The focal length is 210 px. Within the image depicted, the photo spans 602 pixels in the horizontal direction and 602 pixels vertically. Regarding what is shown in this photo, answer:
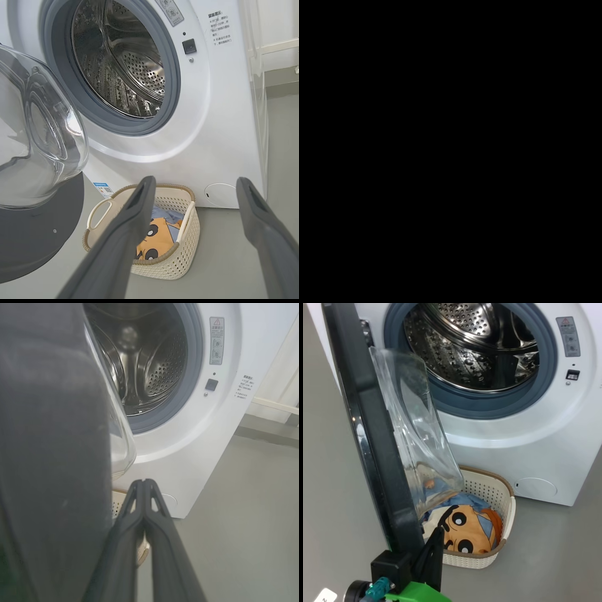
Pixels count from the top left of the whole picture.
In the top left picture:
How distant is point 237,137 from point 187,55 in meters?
0.18

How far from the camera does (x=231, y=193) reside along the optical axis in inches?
19.66

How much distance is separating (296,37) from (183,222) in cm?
103.3

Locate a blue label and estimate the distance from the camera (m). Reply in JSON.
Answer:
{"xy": [103, 189], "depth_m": 0.760}

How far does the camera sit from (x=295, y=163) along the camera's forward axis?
581 millimetres

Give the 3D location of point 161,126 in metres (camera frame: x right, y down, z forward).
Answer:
(0.030, -0.056, 0.492)

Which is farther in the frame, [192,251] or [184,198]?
[184,198]

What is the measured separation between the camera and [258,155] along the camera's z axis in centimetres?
39.5

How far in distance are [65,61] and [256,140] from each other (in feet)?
1.56

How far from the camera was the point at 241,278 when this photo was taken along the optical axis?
41.5 centimetres

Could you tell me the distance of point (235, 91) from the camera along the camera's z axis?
339 millimetres

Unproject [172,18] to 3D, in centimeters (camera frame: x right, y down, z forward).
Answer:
(3.7, -21.6, 33.3)

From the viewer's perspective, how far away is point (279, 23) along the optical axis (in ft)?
2.83

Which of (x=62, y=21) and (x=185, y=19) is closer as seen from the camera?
(x=185, y=19)

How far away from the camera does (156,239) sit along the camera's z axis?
0.50 meters

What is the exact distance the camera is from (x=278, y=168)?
59.9cm

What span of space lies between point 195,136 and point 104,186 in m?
0.42

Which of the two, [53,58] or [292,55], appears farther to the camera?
[292,55]
